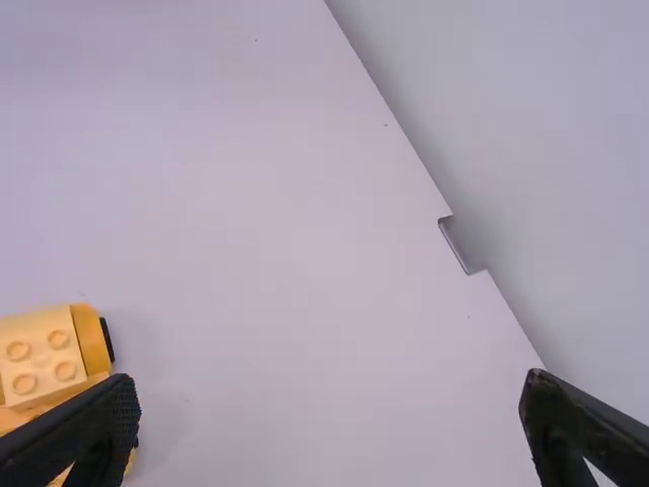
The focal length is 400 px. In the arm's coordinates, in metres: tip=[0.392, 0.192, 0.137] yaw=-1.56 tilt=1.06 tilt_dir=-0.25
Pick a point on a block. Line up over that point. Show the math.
Block: pixel (42, 362)
Spot straight below the gripper: (206, 450)
Error right in the image: about -0.089 m
Error up in the image: about 0.032 m
Image right, in the arm's axes = (cos(yaw), sin(yaw)) = (cos(-1.56), sin(-1.56)) = (0.011, -1.000)
Image up, in the arm's axes = (-sin(yaw), cos(yaw)) = (1.000, 0.011)
Move = error right * image right + error up * image up = -0.089 * (0.011, -1.000) + 0.032 * (1.000, 0.011) = (0.031, 0.089) m
New position = tip + move = (0.392, 0.192) + (0.031, 0.089) = (0.423, 0.281) m
Length of the move = sqrt(0.031^2 + 0.089^2) = 0.094 m
Already lined up (within 0.02 m)? 0.094 >= 0.02, so no
